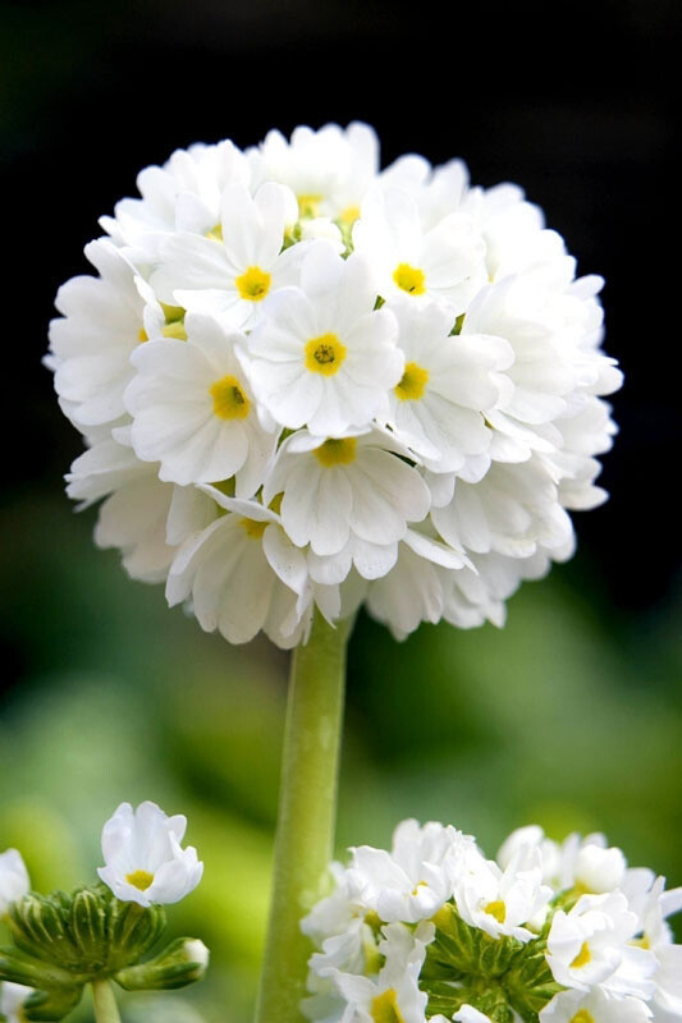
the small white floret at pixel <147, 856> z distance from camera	23.4 centimeters.
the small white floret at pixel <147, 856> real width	1.2 centimeters.
